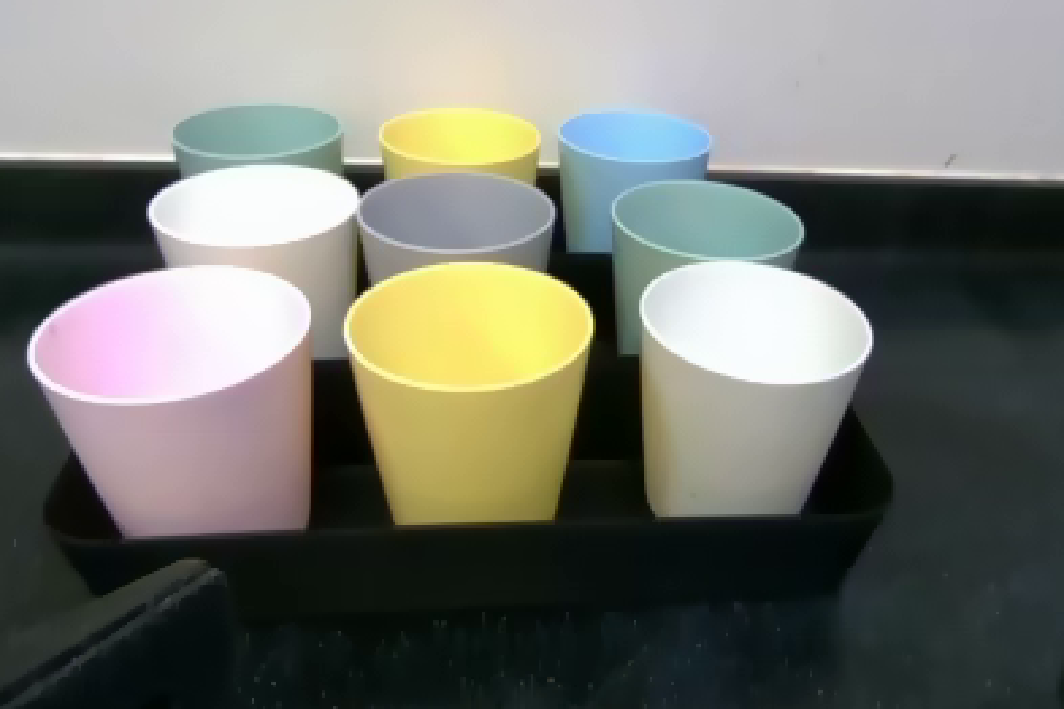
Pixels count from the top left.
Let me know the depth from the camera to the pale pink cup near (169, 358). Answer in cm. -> I'd say 28.1 cm.
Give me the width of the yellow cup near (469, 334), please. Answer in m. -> Looks like 0.063 m.
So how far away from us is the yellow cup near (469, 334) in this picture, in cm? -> 29.9 cm, roughly.
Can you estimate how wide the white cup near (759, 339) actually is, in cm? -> About 6.3 cm across.
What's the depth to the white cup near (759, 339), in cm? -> Somewhere near 31.0 cm.
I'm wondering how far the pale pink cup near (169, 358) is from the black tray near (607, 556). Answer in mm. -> 154 mm
